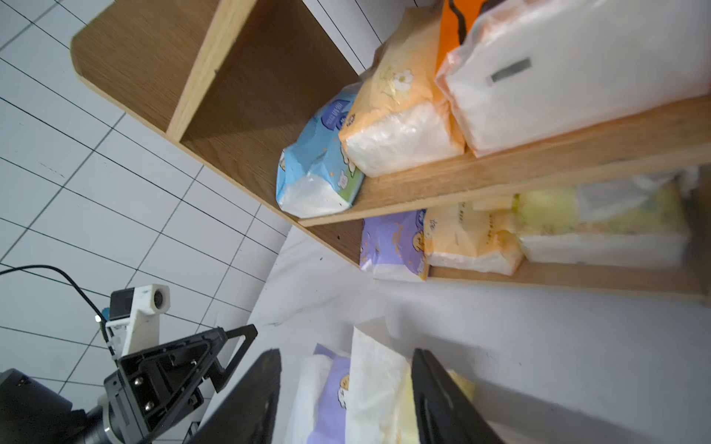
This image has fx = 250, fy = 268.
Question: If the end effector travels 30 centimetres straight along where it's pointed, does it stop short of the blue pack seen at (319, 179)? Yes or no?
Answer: No.

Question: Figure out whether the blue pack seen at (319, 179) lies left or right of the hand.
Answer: My answer: left.

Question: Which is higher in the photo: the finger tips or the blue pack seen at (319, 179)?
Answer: The blue pack seen at (319, 179) is higher in the photo.

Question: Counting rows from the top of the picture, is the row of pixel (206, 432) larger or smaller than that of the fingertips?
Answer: The row number is larger for pixel (206, 432).

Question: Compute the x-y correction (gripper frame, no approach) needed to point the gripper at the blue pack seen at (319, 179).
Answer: Move the gripper 2.7 centimetres left and 2.1 centimetres up.

